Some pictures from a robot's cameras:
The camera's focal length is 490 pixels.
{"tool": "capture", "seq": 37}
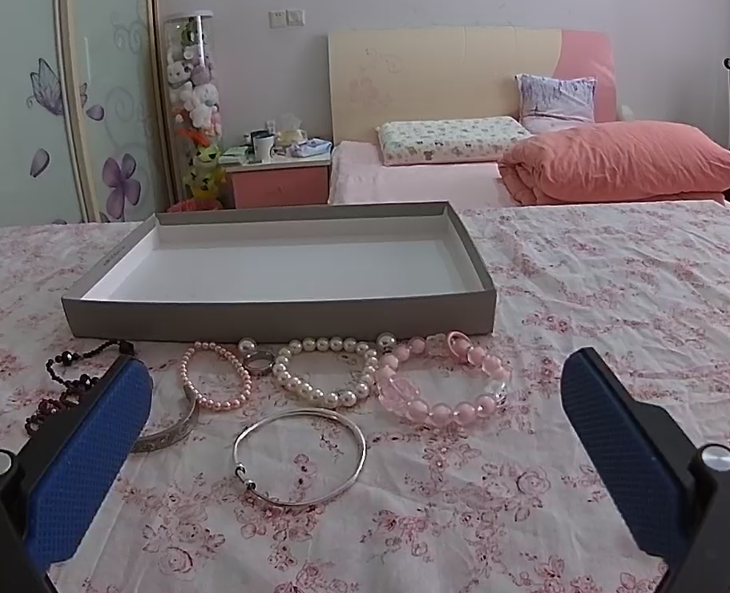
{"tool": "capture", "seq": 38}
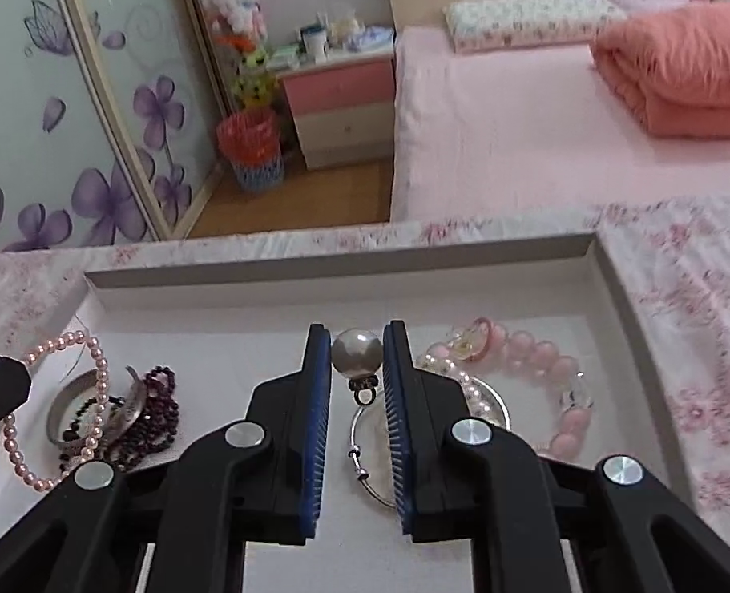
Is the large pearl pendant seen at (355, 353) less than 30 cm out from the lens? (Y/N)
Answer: Y
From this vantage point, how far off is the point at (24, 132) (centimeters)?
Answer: Approx. 103.4 cm
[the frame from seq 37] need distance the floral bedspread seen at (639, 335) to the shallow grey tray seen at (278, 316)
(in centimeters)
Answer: Approx. 25.7 cm
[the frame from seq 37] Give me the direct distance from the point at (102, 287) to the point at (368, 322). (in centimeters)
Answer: Approx. 24.4 cm
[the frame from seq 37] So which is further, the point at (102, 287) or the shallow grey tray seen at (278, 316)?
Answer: The point at (102, 287)
